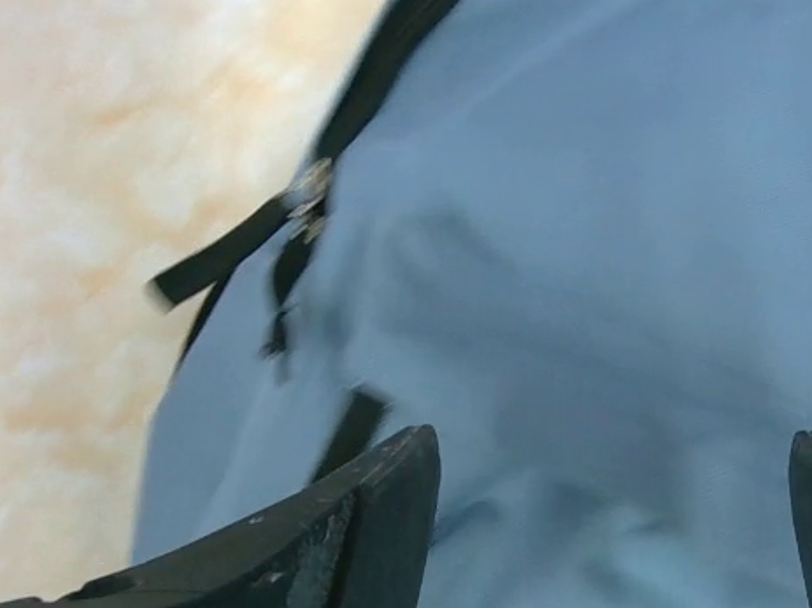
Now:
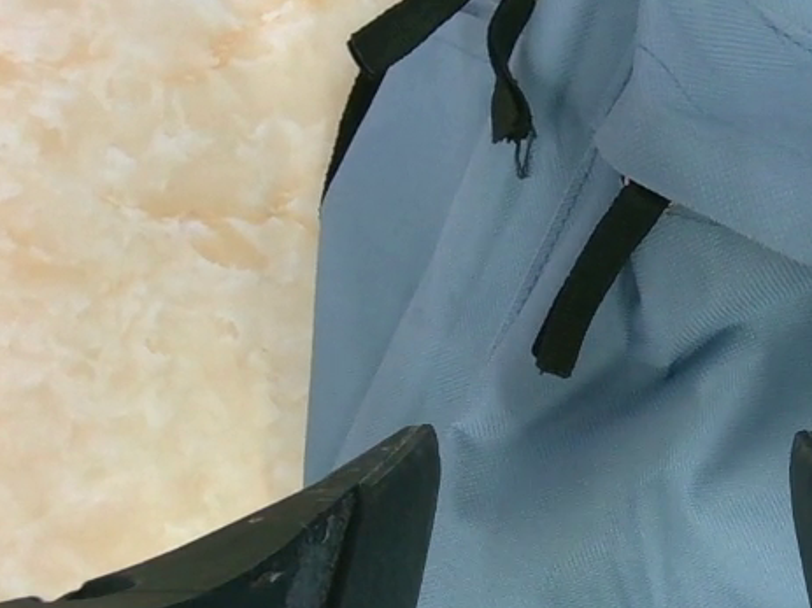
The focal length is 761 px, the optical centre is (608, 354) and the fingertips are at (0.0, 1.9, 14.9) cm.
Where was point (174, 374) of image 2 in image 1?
[12, 577]
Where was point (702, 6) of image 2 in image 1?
[428, 247]
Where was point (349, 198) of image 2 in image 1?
[175, 418]
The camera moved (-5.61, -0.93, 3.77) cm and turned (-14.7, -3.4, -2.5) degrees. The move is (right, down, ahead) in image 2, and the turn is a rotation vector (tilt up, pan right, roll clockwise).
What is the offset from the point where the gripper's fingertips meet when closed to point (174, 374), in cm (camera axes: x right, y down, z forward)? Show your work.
In image 1: (12, 577)
Lens distortion: small
With the camera's turn undone = (12, 577) rotated by (14.7, 3.4, 2.5) degrees = (96, 348)
Shift in x = 96 - 174 = -78 px
Pixels from centre = 96 - 608 = -512 px
Depth = (focal length * move right - pixels from centre * move ahead) / shift = (761 * (-5.61) - (-512) * 3.77) / (-78) = (-4269.21 - (-1930.24)) / (-78) = -2338.97 / (-78) = 30.0 cm
Right of the camera ~ -17.3 cm
Down from the camera ~ 0.8 cm
Offset = (right, down, depth) - fingertips = (-17.3, 0.8, 30.0) - (0.0, 1.9, 14.9) = (-17.3, -1.1, 15.1) cm
Is that point where the fingertips would close? no
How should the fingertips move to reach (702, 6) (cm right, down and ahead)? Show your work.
In image 1: (428, 247)
Lens distortion: small
With the camera's turn undone = (428, 247) rotated by (14.7, 3.4, 2.5) degrees = (473, 31)
Shift in x = 473 - 702 = -229 px
Pixels from centre = 473 - 608 = -135 px
Depth = (focal length * move right - pixels from centre * move ahead) / shift = (761 * (-5.61) - (-135) * 3.77) / (-229) = (-4269.21 - (-508.95)) / (-229) = -3760.26 / (-229) = 16.4 cm
Right of the camera = (x - centre x) * depth / focal length = (702 - 608) * 16.4 / 761 = 2.0 cm
Down from the camera = (y - centre y) * depth / focal length = (6 - 354) * 16.4 / 761 = -7.5 cm
Offset = (right, down, depth) - fingertips = (2.0, -7.5, 16.4) - (0.0, 1.9, 14.9) = (2.0, -9.4, 1.5) cm
Is that point where the fingertips would close? no
